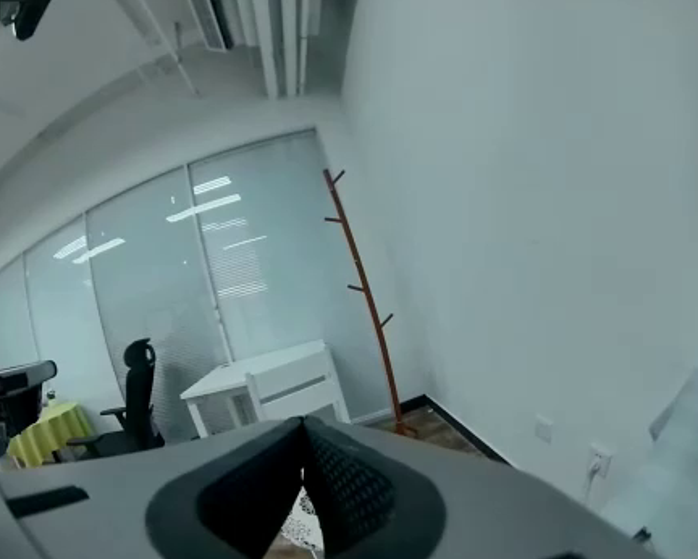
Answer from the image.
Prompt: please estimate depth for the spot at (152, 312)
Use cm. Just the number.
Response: 144

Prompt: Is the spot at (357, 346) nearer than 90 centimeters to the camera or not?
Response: no

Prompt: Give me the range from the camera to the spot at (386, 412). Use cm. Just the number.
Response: 170

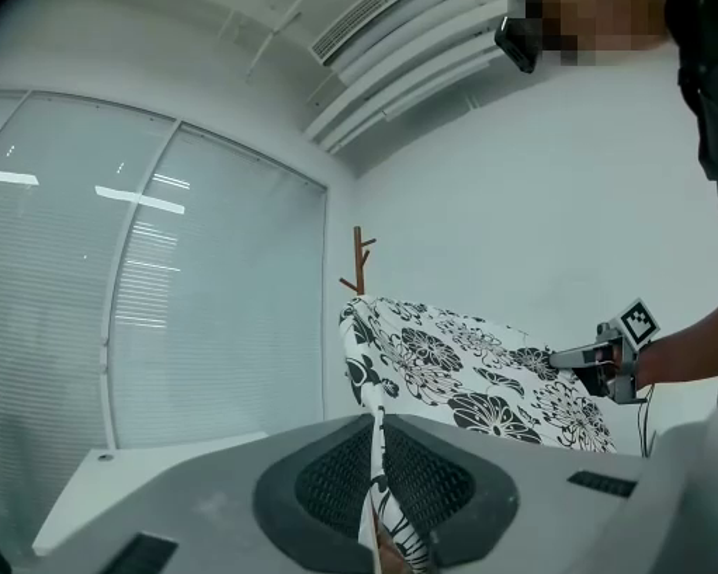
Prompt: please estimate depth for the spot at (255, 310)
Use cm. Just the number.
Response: 106

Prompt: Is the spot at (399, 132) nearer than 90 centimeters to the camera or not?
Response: no

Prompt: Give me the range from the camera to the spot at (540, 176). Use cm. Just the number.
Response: 69

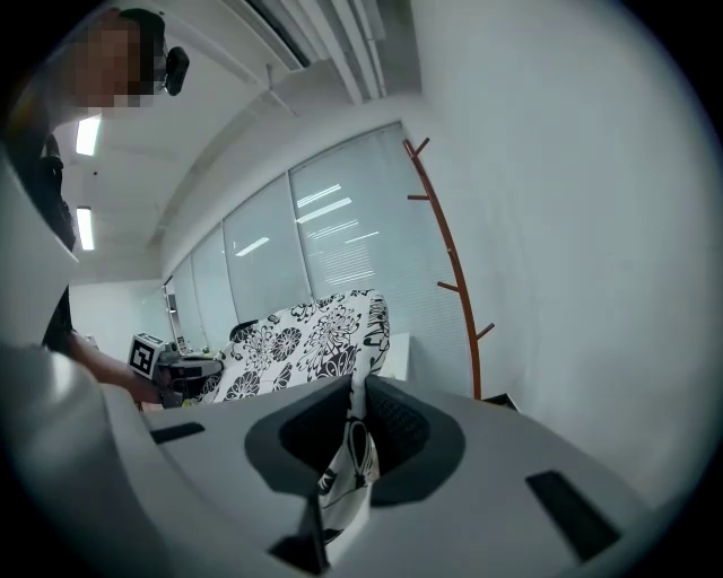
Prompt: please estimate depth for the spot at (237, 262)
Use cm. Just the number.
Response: 174

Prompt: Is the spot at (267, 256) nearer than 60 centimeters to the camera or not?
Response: no

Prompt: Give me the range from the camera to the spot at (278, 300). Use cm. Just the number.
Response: 152

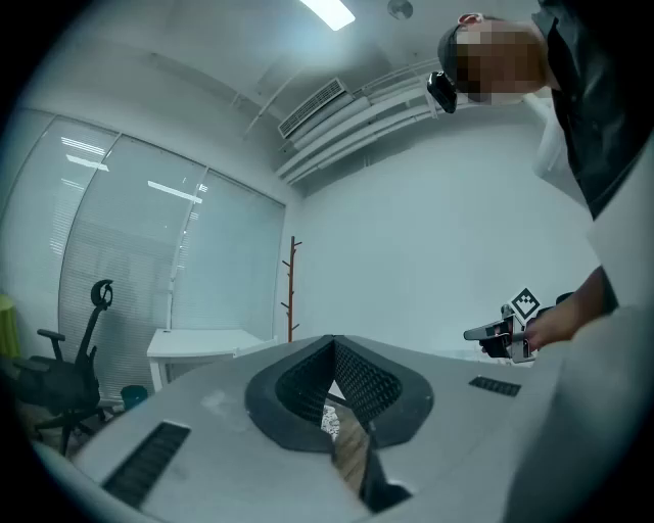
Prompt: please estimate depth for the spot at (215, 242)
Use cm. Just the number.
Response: 129

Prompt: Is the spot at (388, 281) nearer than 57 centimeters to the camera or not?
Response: no

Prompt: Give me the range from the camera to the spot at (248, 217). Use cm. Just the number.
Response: 159

